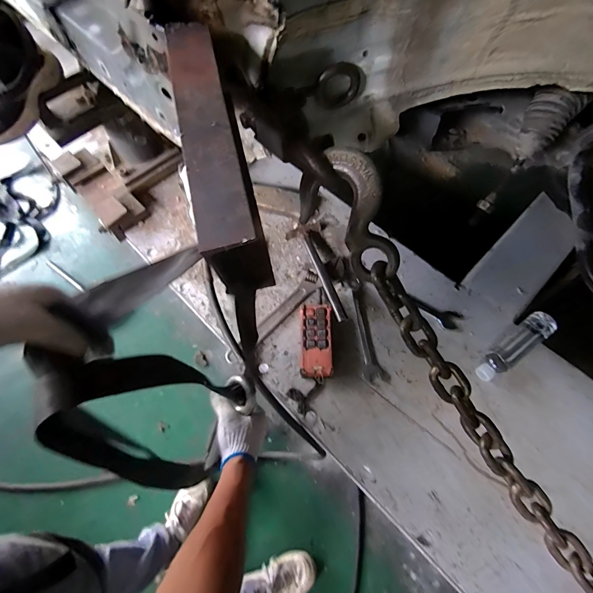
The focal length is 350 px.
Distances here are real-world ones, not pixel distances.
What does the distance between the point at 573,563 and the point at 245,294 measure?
20.23 inches

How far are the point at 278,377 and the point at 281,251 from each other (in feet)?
1.10

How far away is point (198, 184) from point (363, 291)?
0.60 meters

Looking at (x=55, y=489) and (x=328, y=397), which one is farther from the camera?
(x=55, y=489)

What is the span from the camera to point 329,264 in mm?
863

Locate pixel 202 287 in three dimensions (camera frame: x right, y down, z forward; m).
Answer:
(-0.237, -0.022, 0.876)

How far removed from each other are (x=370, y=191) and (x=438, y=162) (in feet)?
5.64

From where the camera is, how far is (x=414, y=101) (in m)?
0.53

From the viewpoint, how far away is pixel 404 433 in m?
0.71

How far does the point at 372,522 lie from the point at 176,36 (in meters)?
1.26

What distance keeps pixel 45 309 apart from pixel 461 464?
72.6 cm

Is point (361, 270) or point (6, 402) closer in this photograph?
point (361, 270)

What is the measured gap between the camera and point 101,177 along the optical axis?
3.397 ft

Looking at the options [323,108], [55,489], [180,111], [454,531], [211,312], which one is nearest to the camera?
[180,111]

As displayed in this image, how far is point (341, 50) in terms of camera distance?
0.48 m

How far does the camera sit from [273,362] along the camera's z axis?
2.572 ft

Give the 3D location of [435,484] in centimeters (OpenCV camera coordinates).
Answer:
(26.8, 36.1, 66.4)

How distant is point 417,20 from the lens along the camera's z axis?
43.9cm

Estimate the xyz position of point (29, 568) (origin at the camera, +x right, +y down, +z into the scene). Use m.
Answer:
(-0.394, 0.402, 0.512)

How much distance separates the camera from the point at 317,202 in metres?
0.96

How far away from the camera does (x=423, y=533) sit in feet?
2.08

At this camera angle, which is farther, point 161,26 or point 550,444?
point 550,444

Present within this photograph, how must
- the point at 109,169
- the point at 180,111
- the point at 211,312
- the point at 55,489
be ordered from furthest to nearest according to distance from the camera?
the point at 55,489
the point at 109,169
the point at 211,312
the point at 180,111
